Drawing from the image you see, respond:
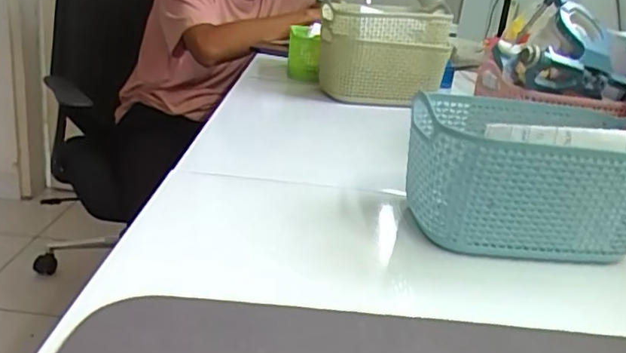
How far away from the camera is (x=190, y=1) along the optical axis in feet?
3.76

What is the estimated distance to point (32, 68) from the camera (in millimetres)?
2046

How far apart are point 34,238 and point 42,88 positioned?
622 millimetres

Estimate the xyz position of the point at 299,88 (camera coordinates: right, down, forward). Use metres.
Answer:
(-0.019, -0.122, 0.790)

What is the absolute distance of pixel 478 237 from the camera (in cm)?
34.6

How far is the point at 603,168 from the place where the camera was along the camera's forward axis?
0.33 metres

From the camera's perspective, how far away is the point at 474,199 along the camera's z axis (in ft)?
1.10

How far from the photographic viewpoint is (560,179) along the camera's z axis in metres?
0.33

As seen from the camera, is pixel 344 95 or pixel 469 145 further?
pixel 344 95

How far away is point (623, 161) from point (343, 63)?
398mm

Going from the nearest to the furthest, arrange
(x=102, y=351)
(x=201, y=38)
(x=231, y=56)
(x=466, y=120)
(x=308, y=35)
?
(x=102, y=351) → (x=466, y=120) → (x=308, y=35) → (x=231, y=56) → (x=201, y=38)

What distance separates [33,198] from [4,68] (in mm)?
494

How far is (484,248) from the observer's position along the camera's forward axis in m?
0.35

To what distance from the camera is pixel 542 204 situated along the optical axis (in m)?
0.34

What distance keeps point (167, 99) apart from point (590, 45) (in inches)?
41.55

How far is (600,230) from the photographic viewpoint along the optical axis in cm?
34.6

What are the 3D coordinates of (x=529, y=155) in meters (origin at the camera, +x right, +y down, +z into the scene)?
(0.124, -0.012, 0.318)

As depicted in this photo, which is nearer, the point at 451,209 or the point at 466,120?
the point at 451,209

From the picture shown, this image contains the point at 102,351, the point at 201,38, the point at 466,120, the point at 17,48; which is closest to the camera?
the point at 102,351

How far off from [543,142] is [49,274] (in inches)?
64.08

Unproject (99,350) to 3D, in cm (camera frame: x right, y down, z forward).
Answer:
(-9.1, 7.4, 24.2)

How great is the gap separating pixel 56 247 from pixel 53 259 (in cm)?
3.9

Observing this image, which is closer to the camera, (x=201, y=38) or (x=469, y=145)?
(x=469, y=145)
